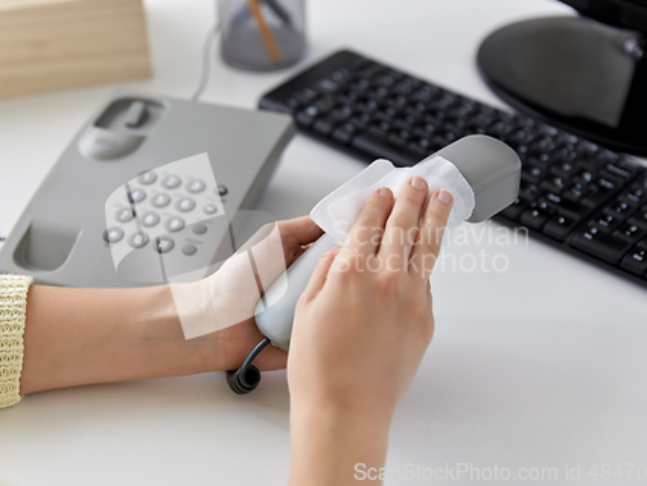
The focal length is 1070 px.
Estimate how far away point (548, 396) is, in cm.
63.6
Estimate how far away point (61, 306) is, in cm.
65.6
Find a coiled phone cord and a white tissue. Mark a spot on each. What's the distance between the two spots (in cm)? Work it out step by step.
Coiled phone cord: pixel (247, 372), depth ≈ 63.4 cm
White tissue: pixel (392, 179), depth ≈ 64.0 cm
Difference in the image plane ≈ 14.4 cm
Depth difference = 64.0 - 63.4 = 0.6 cm
Straight-line distance = √(difference in the image plane² + depth difference²) = √(14.4² + 0.6²) = 14.4 cm
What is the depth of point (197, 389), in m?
0.64
